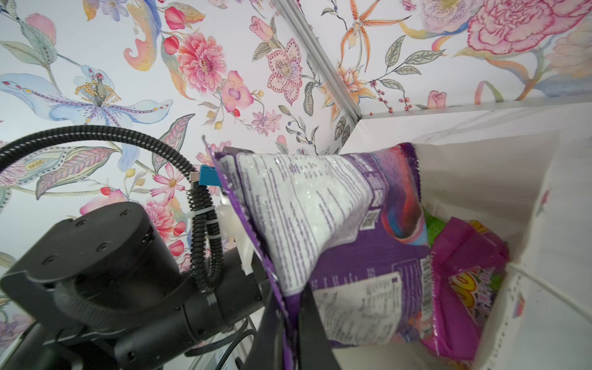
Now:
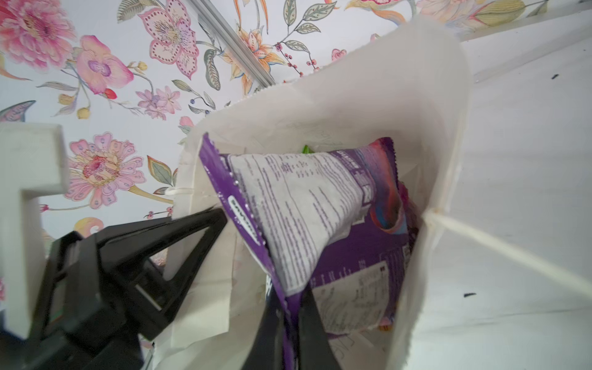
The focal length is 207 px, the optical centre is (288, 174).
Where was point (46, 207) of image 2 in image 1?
[184, 189]
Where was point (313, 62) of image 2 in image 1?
[406, 100]
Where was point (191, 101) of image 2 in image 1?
[289, 123]
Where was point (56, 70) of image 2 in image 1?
[210, 94]
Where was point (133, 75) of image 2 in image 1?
[253, 100]
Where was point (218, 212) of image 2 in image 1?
hidden
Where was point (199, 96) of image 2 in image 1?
[295, 119]
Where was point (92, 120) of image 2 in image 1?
[222, 131]
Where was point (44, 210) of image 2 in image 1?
[182, 190]
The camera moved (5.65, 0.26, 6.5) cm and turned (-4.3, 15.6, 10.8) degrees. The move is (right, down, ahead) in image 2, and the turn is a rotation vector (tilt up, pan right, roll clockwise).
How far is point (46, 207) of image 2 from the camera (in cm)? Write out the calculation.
In image 1: (184, 189)
Lens distortion: small
Without the rotation = (184, 189) rotated by (4.3, -15.6, -10.8) degrees = (106, 204)
Parallax in x = 106 - 46 = 60 px
Pixels from centre = 106 - 288 = -182 px
Depth = (focal length * move right - pixels from centre * move ahead) / parallax = (207 * 5.65 - (-182) * 6.5) / 60 = (1169.55 - (-1183)) / 60 = 2352.55 / 60 = 39.2 cm
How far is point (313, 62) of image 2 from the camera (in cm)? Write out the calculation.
In image 1: (406, 100)
Lens distortion: small, but non-square pixels can throw off triangulation
Depth ~ 61.9 cm
